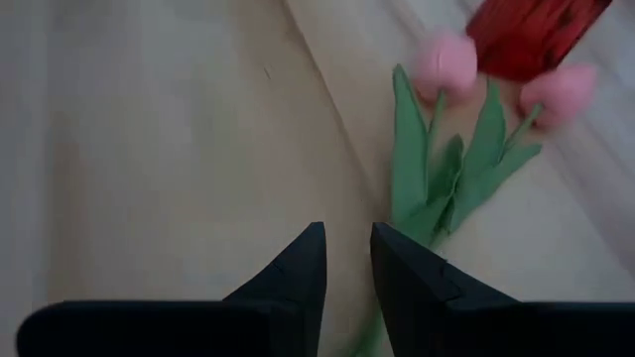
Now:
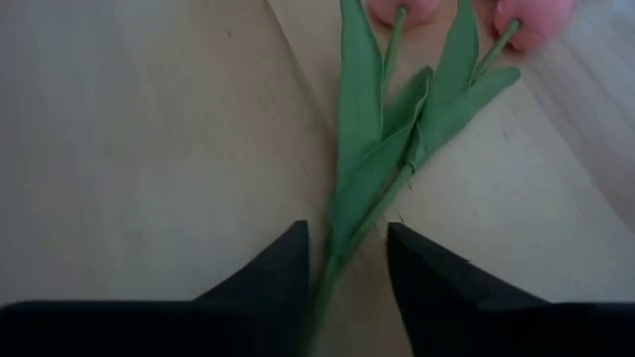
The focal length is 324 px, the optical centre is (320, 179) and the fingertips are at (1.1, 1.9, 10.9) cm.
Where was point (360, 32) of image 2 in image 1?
[411, 113]
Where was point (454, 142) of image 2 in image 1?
[484, 206]
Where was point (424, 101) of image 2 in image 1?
[459, 175]
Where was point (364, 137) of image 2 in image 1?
[413, 199]
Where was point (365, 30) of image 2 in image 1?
[415, 111]
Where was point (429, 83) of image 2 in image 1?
[463, 158]
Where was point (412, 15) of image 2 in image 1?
[450, 97]
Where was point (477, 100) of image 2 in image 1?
[503, 171]
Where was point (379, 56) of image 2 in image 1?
[425, 132]
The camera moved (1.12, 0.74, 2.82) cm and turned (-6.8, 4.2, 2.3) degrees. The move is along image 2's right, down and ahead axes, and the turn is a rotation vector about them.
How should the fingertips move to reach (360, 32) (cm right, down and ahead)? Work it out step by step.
Match in image 1: (411, 113)
Lens distortion: small
With the camera's turn undone = (411, 113) rotated by (6.8, -4.2, -2.3) degrees = (385, 70)
Parallax in y = 70 - 32 = 38 px
Pixels from centre = 70 - 179 = -109 px
Depth = (focal length × move down - pixels from centre × move ahead) / parallax = (324 × 0.74 - (-109) × 2.82) / 38 = (239.76 - (-307.38)) / 38 = 547.14 / 38 = 14.4 cm
Right of the camera = (x - centre x) × depth / focal length = (360 - 320) × 14.4 / 324 = 1.8 cm
Down from the camera = (y - centre y) × depth / focal length = (32 - 179) × 14.4 / 324 = -6.5 cm
From the fingertips = (right, down, depth) - fingertips = (1.8, -6.5, 14.4) - (1.1, 1.9, 10.9) = (0.7, -8.4, 3.5) cm
Between the fingers? no
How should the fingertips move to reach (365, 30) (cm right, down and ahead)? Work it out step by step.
Match in image 1: (415, 111)
Lens distortion: small
With the camera's turn undone = (415, 111) rotated by (6.8, -4.2, -2.3) degrees = (389, 68)
Parallax in y = 68 - 30 = 38 px
Pixels from centre = 68 - 179 = -111 px
Depth = (focal length × move down - pixels from centre × move ahead) / parallax = (324 × 0.74 - (-111) × 2.82) / 38 = (239.76 - (-313.02)) / 38 = 552.78 / 38 = 14.5 cm
Right of the camera = (x - centre x) × depth / focal length = (365 - 320) × 14.5 / 324 = 2.0 cm
Down from the camera = (y - centre y) × depth / focal length = (30 - 179) × 14.5 / 324 = -6.7 cm
From the fingertips = (right, down, depth) - fingertips = (2.0, -6.7, 14.5) - (1.1, 1.9, 10.9) = (0.9, -8.6, 3.6) cm
Between the fingers? no
